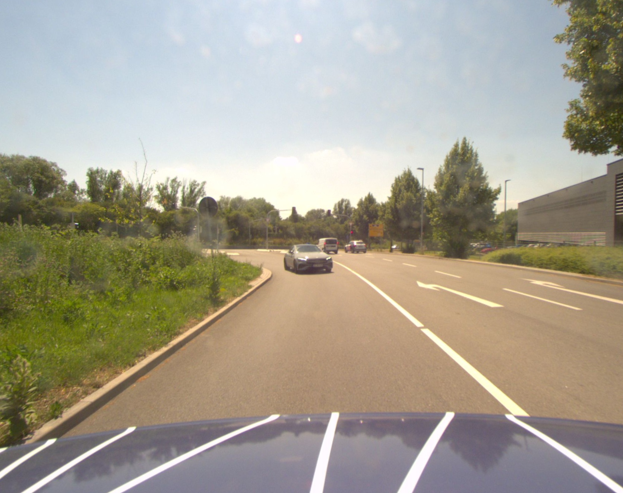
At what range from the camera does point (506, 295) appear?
9.08 m

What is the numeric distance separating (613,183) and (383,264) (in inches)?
1447

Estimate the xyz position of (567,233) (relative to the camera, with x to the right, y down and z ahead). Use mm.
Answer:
(47886, -2447, 59702)

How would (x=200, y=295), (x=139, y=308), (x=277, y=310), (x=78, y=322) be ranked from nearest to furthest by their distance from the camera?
(x=78, y=322), (x=139, y=308), (x=277, y=310), (x=200, y=295)

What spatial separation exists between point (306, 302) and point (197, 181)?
72.2 metres

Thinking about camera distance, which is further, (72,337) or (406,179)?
(406,179)

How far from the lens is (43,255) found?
8459 mm

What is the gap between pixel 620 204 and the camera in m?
37.5

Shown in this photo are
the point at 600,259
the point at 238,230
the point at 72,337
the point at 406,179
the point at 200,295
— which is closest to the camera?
the point at 72,337

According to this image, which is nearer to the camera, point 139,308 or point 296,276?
point 139,308

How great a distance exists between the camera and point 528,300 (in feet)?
27.0

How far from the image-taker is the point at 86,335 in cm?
512

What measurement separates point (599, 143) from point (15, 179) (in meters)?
77.1

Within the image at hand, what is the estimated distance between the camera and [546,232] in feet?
230

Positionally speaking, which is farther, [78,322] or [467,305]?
[467,305]

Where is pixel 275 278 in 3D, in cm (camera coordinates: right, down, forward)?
(-154, 148, 1565)

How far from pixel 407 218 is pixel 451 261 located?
16.6 metres

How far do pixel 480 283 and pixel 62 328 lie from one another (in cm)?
1154

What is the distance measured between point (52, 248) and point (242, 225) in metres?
67.2

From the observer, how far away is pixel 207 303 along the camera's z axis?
838 centimetres

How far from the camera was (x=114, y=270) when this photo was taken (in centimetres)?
906

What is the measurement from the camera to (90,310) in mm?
6667

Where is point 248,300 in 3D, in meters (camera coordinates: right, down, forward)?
(-1.80, 1.57, 10.13)
